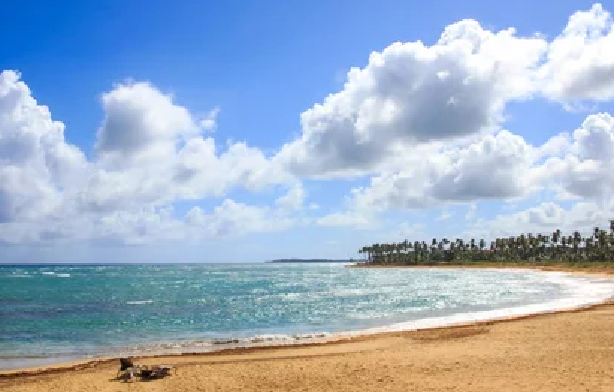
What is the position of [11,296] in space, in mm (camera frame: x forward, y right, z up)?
(59962, -33692, -11515)

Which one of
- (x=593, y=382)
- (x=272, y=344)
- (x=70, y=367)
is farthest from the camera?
(x=272, y=344)

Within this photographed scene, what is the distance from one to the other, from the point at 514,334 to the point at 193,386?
631 inches

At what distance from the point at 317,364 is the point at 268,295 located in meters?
45.3

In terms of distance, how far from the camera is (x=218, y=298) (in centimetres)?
5896

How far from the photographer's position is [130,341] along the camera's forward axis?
29.2 meters

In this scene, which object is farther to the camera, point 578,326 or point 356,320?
point 356,320

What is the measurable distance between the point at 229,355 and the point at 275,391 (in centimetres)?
810

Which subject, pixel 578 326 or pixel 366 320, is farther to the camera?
pixel 366 320

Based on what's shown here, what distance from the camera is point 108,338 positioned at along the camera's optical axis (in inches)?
1192

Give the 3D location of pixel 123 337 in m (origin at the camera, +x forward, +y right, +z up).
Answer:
(30.81, -10.68, -8.21)

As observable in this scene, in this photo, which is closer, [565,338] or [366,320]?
[565,338]

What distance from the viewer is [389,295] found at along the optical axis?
2497 inches

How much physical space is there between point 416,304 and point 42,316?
32.0 meters

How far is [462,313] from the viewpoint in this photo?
134 ft

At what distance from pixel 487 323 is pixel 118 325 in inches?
932

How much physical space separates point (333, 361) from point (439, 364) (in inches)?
155

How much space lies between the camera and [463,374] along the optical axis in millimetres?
17015

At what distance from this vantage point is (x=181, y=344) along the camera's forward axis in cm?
2798

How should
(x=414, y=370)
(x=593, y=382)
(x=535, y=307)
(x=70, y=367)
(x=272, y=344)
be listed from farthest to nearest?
1. (x=535, y=307)
2. (x=272, y=344)
3. (x=70, y=367)
4. (x=414, y=370)
5. (x=593, y=382)

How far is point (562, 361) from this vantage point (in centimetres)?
1838

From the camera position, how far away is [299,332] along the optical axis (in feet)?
104

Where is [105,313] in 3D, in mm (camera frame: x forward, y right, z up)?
(43183, -16456, -9580)
